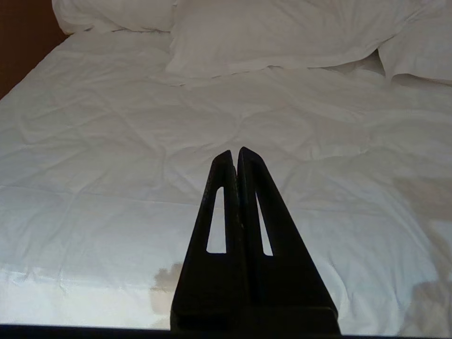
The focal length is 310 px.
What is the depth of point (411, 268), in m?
0.466
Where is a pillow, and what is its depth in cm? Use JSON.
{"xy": [236, 36], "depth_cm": 87.1}
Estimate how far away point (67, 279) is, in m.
0.484
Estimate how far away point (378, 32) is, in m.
0.848
